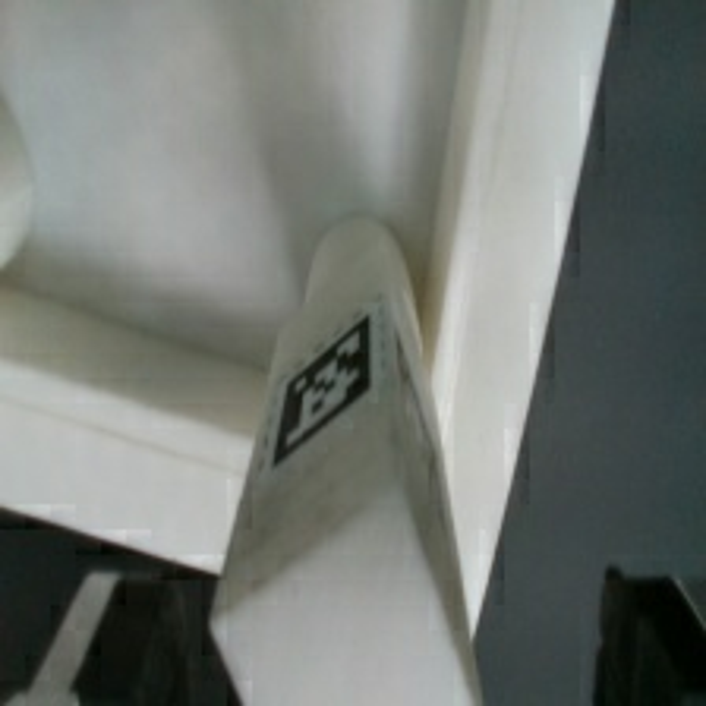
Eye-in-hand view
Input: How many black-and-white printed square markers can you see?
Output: One
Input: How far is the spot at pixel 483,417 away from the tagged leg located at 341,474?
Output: About 7.2 centimeters.
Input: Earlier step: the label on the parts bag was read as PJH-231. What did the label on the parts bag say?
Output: PJH-231
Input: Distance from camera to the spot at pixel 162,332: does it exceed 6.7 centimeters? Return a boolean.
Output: True
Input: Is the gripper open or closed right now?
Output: Open
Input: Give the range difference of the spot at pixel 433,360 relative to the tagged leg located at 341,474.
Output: About 5.9 centimeters.
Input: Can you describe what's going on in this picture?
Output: A white piece with a rounded end and a printed black-and-white marker stands out in the middle, over the corner of a larger white part with raised edges. Part of another rounded white shape shows at the left edge. The surface underneath is dark grey, and dark gripper parts appear at the lower left and lower right.
